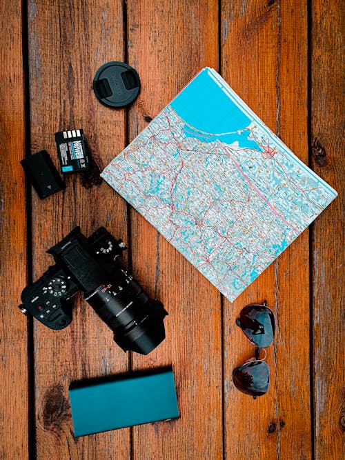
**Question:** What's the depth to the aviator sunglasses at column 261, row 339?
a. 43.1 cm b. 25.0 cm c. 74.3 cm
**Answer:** c. 74.3 cm

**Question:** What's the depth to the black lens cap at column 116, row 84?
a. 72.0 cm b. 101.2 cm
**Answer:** a. 72.0 cm

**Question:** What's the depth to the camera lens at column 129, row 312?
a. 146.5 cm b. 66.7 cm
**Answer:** b. 66.7 cm

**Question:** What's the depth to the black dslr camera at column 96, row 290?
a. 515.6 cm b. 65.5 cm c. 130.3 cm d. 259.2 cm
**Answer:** b. 65.5 cm

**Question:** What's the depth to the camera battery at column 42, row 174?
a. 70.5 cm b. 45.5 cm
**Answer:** a. 70.5 cm

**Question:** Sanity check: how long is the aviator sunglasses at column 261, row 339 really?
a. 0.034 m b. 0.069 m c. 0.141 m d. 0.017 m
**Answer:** c. 0.141 m

